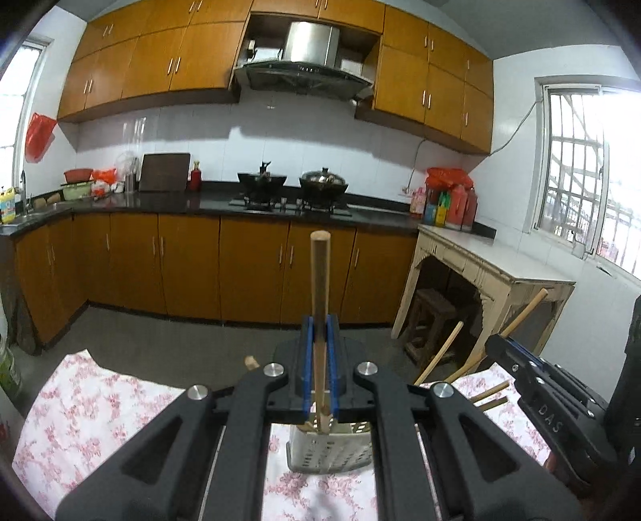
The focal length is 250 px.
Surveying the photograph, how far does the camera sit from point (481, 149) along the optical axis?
153.5cm

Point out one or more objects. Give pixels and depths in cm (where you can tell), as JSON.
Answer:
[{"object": "pale side table", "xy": [492, 265], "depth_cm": 80.7}, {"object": "red bag", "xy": [39, 136]}]

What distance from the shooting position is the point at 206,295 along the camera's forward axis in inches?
54.23

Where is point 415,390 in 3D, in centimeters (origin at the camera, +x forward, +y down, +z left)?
(7.7, 4.7, -3.5)

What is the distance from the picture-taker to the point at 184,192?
1.534m

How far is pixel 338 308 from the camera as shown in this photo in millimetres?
1582

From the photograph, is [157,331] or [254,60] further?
[157,331]

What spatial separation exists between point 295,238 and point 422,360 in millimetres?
1028

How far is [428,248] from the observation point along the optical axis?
1.302 meters

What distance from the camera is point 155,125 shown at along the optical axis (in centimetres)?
138.5

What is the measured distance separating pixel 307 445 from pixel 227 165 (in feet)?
5.917

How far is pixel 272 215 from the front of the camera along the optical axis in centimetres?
127.1

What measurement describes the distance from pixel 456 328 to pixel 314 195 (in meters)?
1.355

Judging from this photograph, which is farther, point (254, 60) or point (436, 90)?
point (436, 90)

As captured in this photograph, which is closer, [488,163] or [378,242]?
[378,242]

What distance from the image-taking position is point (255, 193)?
1.421 m

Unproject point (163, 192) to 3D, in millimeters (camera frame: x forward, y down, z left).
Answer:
(1522, -520, 1173)

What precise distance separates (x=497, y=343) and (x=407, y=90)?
1.732 m
